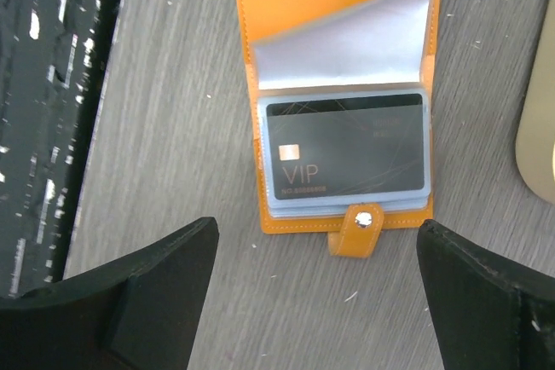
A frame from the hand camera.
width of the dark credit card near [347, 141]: 5.3 centimeters
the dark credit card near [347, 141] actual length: 8.5 centimeters
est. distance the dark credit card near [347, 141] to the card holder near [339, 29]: 5.8 centimeters
